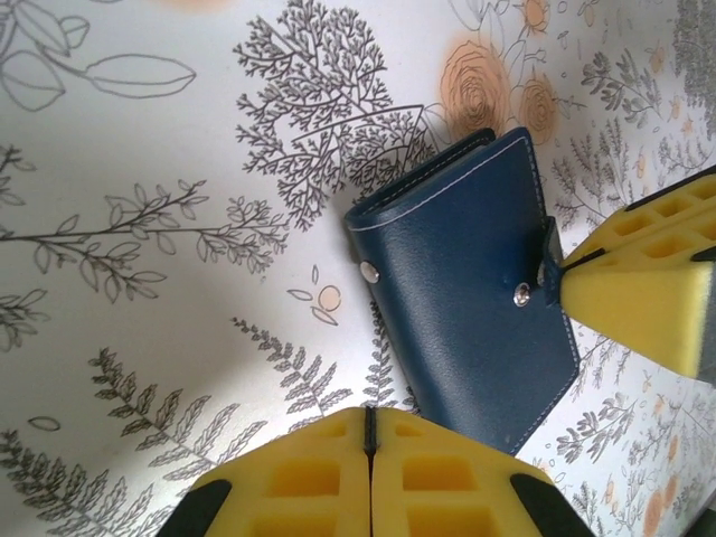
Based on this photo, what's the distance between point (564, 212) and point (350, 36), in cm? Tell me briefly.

My estimate is 13.3 cm.

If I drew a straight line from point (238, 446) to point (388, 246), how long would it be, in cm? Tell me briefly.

roughly 6.3 cm

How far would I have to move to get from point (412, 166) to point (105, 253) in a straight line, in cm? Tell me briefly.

I'd say 8.9 cm.

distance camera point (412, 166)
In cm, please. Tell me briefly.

About 13.7 cm from the camera.

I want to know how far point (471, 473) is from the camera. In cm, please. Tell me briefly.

It's about 6.6 cm away.

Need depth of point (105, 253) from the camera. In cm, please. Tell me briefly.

Around 8.6 cm.

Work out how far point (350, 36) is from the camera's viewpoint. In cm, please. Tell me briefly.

11.8 cm, roughly.

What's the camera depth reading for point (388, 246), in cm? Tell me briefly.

Approximately 11.4 cm.

